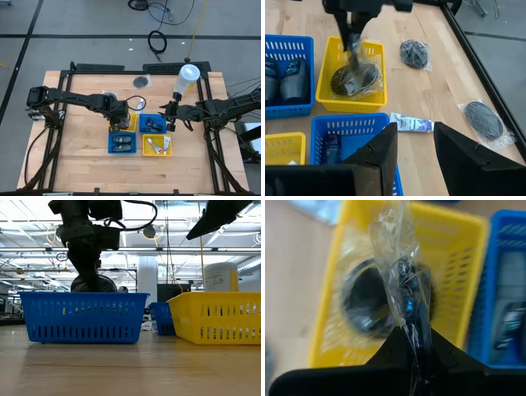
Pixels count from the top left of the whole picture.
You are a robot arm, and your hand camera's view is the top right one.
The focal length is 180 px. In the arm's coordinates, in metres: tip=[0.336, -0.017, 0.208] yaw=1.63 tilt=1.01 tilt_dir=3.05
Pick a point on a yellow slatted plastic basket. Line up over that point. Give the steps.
Yellow slatted plastic basket: at (376, 97)
Where the gripper would land: (372, 189)
Error right in the picture ≈ -0.011 m, after correcting for the viewing angle (in raw pixels, the point is right of the landing spot)
Error up in the picture ≈ 0.145 m
Picture right, in the arm's axes = (cos(yaw), sin(yaw)) = (cos(1.63), sin(1.63)) = (-0.059, 0.998)
Picture up, in the arm's axes = (-sin(yaw), cos(yaw)) = (-0.998, -0.059)
Move = error right × picture right + error up × picture up = -0.011 × (-0.059, 0.998) + 0.145 × (-0.998, -0.059) = (-0.144, -0.020) m
Target = tip + move = (0.336, -0.017) + (-0.144, -0.020) = (0.192, -0.037) m
Distance to move = √((-0.144)² + (-0.020)²) = 0.145 m
Lined up to begin with (within 0.02 m)? 0.145 ≥ 0.02, so no
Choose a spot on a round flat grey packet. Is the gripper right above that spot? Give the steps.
Round flat grey packet: at (354, 77)
Where the gripper would land: (372, 189)
Error right in the picture ≈ -0.056 m
Error up in the picture ≈ 0.173 m
Picture right, in the arm's axes = (cos(yaw), sin(yaw)) = (cos(1.63), sin(1.63)) = (-0.059, 0.998)
Picture up, in the arm's axes = (-sin(yaw), cos(yaw)) = (-0.998, -0.059)
Move = error right × picture right + error up × picture up = -0.056 × (-0.059, 0.998) + 0.173 × (-0.998, -0.059) = (-0.169, -0.066) m
Target = tip + move = (0.336, -0.017) + (-0.169, -0.066) = (0.167, -0.083) m
Distance to move = √((-0.169)² + (-0.066)²) = 0.181 m
Lined up (within 0.02 m)? 0.181 ≥ 0.02, so no
